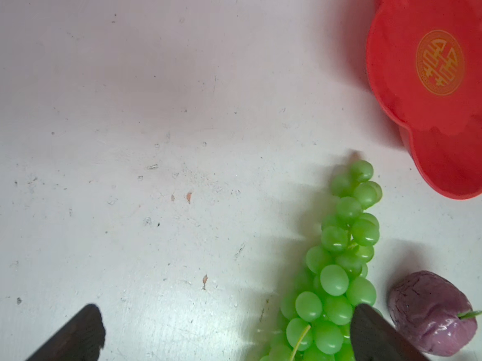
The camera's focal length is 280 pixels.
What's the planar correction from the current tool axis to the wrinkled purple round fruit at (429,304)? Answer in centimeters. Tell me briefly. Go 16.5cm to the right and 10.6cm down.
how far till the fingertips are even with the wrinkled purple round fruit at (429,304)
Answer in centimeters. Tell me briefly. Roughly 8.9cm.
